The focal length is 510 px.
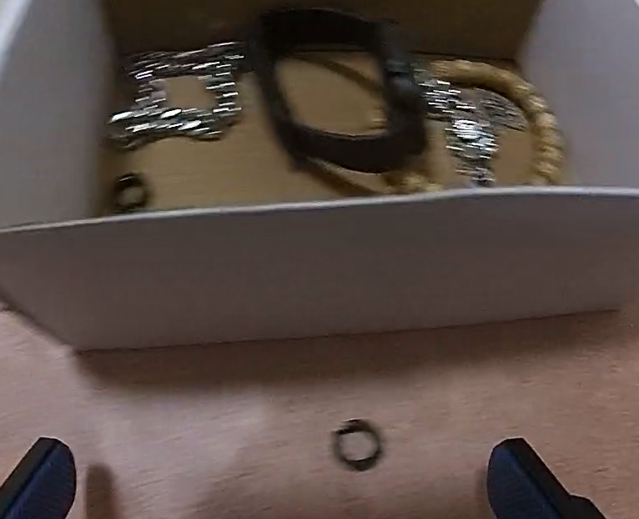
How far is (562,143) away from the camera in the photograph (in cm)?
17.8

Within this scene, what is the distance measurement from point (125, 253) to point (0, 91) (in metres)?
0.050

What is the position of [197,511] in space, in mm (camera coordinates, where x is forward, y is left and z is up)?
(117, 31, -64)

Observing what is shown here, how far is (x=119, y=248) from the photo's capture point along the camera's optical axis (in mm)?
81

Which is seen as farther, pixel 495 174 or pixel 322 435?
pixel 495 174

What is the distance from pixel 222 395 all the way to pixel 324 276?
2.01 inches

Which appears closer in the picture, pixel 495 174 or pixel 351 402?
pixel 351 402

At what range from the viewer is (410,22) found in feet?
0.599

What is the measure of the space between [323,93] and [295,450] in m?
0.124

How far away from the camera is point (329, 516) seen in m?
0.120

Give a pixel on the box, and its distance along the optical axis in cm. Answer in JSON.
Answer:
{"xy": [359, 278], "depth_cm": 10.6}

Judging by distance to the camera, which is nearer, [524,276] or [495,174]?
[524,276]

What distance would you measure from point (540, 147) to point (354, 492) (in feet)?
0.451

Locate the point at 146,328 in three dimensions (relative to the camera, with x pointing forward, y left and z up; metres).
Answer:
(0.120, 0.042, -0.017)

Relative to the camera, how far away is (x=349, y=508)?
0.397ft

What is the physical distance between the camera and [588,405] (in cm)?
13.9

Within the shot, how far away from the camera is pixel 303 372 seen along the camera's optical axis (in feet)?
0.448

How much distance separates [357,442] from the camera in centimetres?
12.9

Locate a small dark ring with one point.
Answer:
(357, 445)
